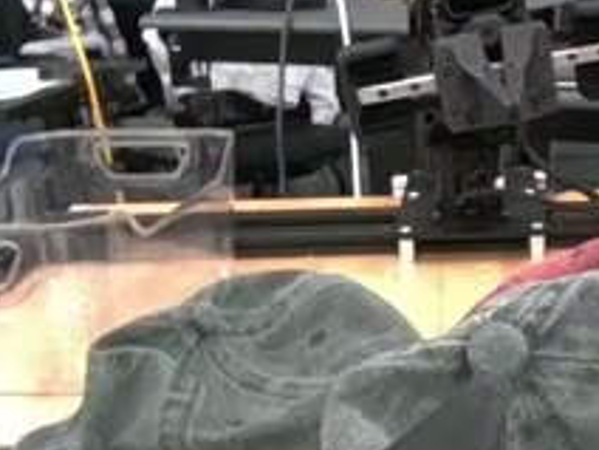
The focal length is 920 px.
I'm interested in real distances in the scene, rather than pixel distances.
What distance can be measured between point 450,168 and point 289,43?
59.1 cm

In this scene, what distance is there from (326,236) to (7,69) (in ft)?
5.877

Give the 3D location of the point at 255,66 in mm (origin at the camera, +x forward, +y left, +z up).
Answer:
(1377, 55, 226)

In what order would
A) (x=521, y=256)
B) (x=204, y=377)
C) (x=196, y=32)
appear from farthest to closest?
1. (x=196, y=32)
2. (x=521, y=256)
3. (x=204, y=377)

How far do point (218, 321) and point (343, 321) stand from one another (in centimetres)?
6.5

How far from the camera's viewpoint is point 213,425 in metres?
0.401

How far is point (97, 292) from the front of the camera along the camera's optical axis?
560 millimetres

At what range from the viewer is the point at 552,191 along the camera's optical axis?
75.5cm

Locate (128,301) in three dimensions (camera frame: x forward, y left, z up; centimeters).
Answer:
(57.6, 9.6, -4.5)

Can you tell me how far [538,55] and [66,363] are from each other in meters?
0.328

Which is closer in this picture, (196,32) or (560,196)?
(560,196)

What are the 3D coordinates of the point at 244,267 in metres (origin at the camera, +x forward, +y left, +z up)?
(0.766, 0.040, -0.034)

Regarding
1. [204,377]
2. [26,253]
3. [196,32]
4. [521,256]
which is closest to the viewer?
[204,377]

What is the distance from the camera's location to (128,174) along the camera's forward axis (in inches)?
30.13

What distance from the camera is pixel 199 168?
74.3cm

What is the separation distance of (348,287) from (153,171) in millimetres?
317

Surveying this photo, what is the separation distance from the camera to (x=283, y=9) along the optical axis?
1353mm

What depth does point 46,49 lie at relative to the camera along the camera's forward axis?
2945mm

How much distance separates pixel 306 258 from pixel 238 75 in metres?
0.685

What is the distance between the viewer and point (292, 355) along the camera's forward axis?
47.1 cm

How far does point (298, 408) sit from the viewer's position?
40.0 centimetres

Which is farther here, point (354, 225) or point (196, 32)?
point (196, 32)

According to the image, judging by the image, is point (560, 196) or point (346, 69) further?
point (560, 196)
